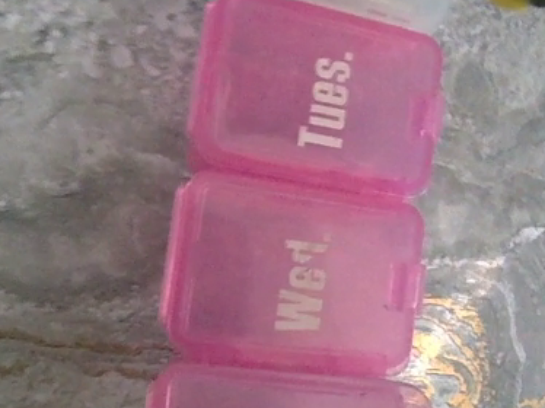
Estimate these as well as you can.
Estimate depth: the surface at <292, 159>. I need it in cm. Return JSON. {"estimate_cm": 9}
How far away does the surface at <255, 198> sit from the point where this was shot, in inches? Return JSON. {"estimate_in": 3}
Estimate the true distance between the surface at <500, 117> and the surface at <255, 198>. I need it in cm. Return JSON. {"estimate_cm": 7}
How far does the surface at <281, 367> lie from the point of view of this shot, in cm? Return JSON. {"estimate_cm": 8}
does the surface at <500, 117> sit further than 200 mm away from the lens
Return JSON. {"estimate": false}
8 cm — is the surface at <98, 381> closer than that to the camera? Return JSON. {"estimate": false}
